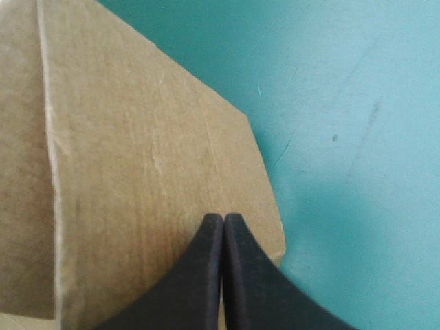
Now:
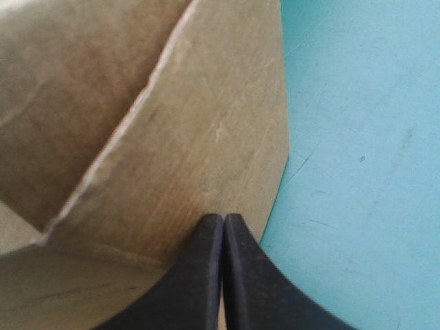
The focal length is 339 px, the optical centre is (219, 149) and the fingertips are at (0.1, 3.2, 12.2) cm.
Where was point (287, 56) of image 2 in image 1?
[260, 42]
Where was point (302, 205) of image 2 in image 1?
[288, 185]
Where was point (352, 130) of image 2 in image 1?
[324, 111]
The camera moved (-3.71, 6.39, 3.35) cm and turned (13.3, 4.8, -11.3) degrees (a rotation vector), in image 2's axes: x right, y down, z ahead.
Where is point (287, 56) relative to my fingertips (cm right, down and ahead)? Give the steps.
In image 1: (260, 42)
Lens distortion: small
With the camera's turn undone = (260, 42) rotated by (-13.3, -4.8, 11.3) degrees = (242, 131)
Disparity in y = 131 − 56 = 75 px
Pixels from centre = 131 − 149 = -18 px
Depth = (focal length × move down − pixels from centre × move ahead) / disparity = (339 × 6.39 − (-18) × 3.35) / 75 = (2166.21 − (-60.3)) / 75 = 2226.51 / 75 = 29.7 cm
Right of the camera = (x − centre x) × depth / focal length = (287 − 219) × 29.7 / 339 = 6.0 cm
Down from the camera = (y − centre y) × depth / focal length = (56 − 149) × 29.7 / 339 = -8.1 cm
From the fingertips = (right, down, depth) − fingertips = (6.0, -8.1, 29.7) − (0.1, 3.2, 12.2) = (5.9, -11.3, 17.5) cm
Would the fingertips close on that exact spot? no
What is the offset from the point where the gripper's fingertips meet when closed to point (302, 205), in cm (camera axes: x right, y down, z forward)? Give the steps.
In image 1: (288, 185)
Lens distortion: small
With the camera's turn undone = (288, 185) rotated by (-13.3, -4.8, 11.3) degrees = (245, 278)
Disparity in y = 278 − 205 = 73 px
Pixels from centre = 278 − 149 = 129 px
Depth = (focal length × move down − pixels from centre × move ahead) / disparity = (339 × 6.39 − 129 × 3.35) / 73 = (2166.21 − 432.15) / 73 = 1734.06 / 73 = 23.8 cm
Right of the camera = (x − centre x) × depth / focal length = (302 − 219) × 23.8 / 339 = 5.8 cm
Down from the camera = (y − centre y) × depth / focal length = (205 − 149) × 23.8 / 339 = 3.9 cm
From the fingertips = (right, down, depth) − fingertips = (5.8, 3.9, 23.8) − (0.1, 3.2, 12.2) = (5.7, 0.7, 11.6) cm
Would the fingertips close on that exact spot? no
